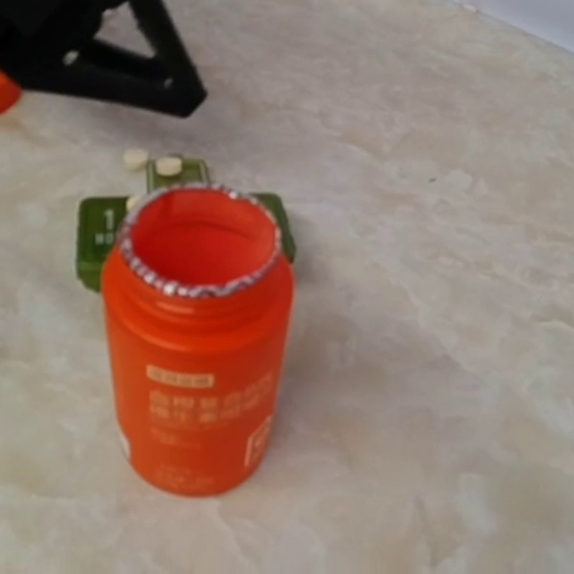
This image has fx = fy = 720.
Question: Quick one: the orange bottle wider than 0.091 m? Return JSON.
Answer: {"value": false}

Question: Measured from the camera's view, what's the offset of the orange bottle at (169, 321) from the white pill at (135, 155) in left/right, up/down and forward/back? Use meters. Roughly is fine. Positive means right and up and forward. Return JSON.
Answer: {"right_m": 0.05, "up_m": -0.06, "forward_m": -0.18}

